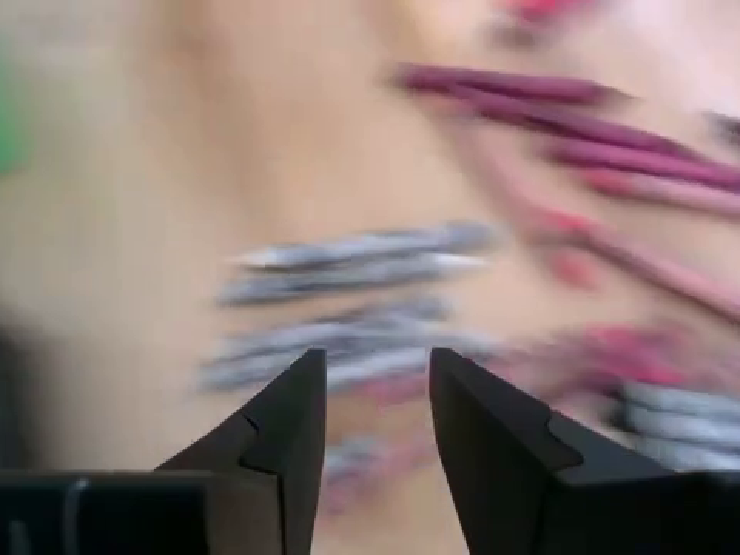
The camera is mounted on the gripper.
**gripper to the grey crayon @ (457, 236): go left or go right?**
right

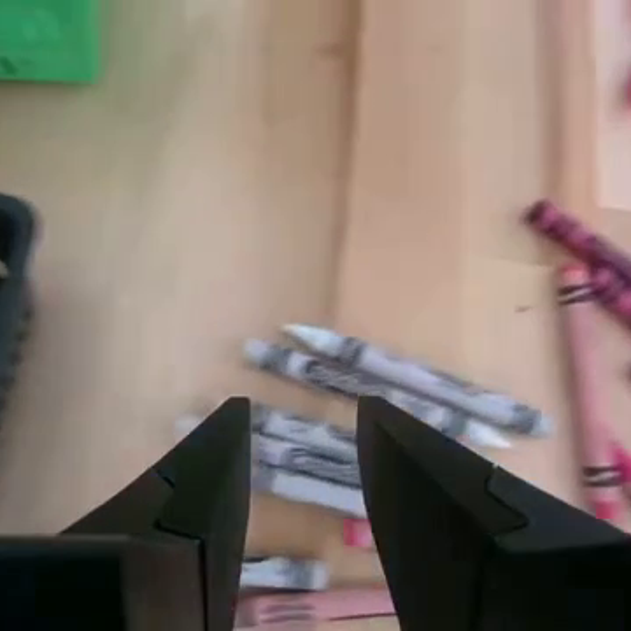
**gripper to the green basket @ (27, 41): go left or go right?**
left

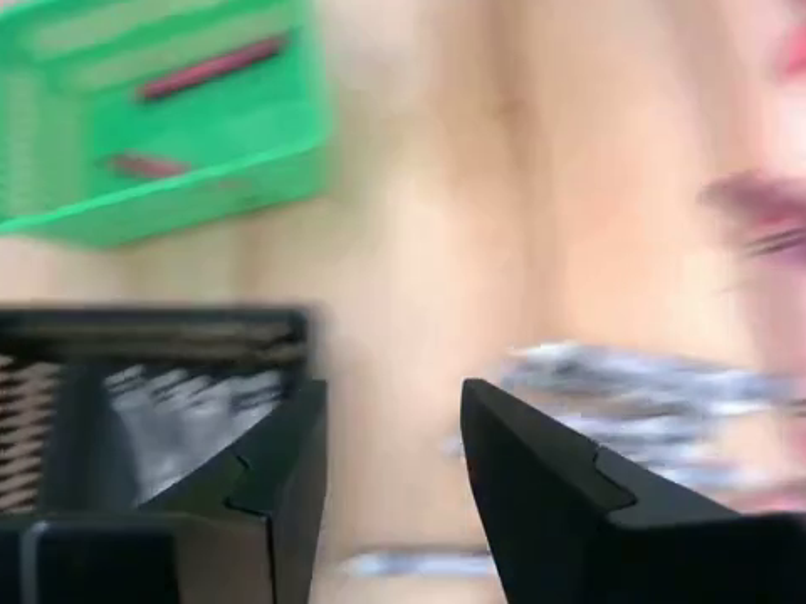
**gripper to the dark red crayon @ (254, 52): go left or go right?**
left

